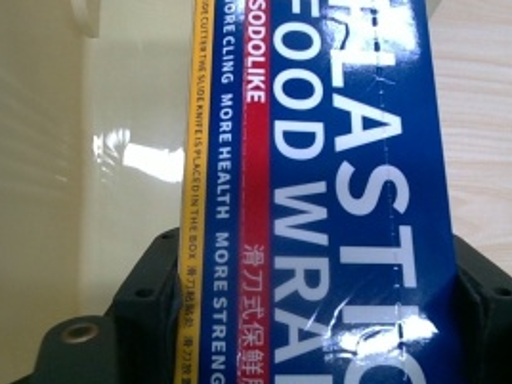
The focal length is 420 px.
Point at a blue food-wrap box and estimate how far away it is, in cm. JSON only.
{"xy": [320, 375], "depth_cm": 7.7}
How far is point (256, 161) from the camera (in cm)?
8.8
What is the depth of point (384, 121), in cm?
9.2
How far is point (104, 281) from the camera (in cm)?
27.9
